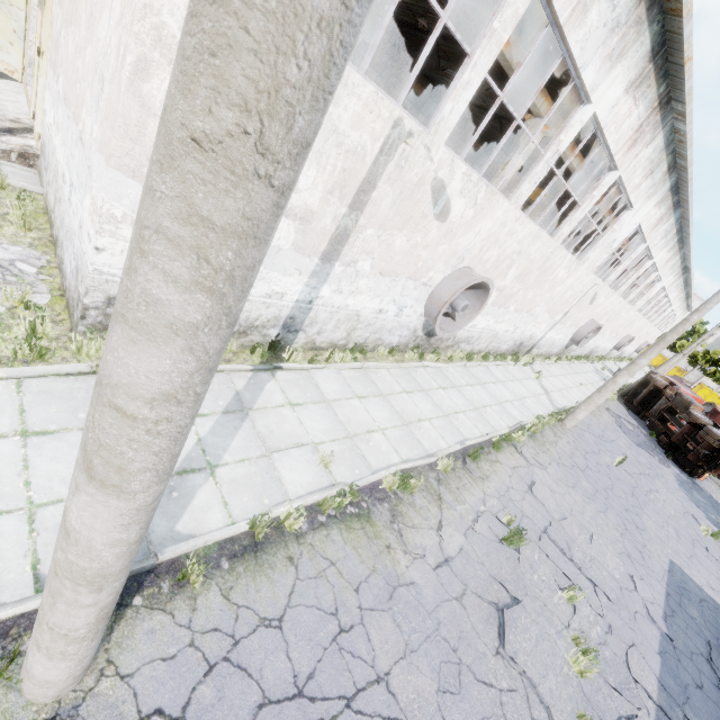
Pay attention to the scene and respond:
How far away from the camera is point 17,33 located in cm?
1084

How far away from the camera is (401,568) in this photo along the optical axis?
229 inches

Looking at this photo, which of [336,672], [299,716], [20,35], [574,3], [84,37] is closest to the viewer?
[299,716]

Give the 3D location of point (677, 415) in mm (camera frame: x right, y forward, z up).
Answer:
(20539, 23266, -3599)

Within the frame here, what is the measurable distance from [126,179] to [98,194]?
1.56 ft

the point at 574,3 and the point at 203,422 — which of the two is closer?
the point at 203,422

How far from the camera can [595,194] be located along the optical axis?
1194cm

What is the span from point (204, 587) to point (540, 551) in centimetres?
709

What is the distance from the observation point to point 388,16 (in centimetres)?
507

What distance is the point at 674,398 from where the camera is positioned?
2288cm

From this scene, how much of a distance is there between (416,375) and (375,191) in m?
6.13

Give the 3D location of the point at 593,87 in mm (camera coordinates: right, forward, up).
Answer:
(5284, 8148, 6175)

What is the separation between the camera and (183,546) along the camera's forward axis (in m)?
4.29

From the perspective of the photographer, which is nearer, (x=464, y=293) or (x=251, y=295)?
(x=251, y=295)

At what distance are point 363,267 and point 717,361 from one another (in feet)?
308

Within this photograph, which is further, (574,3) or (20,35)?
(20,35)

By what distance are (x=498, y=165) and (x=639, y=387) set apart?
18740 millimetres

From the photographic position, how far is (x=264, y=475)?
5785 mm

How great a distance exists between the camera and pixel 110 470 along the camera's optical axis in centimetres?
150

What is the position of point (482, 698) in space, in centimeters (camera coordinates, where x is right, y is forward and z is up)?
(167, 493, -463)

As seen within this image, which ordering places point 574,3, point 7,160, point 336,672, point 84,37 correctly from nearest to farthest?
point 336,672, point 84,37, point 574,3, point 7,160

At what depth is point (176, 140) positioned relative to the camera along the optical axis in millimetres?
904

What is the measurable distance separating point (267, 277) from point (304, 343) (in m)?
2.41
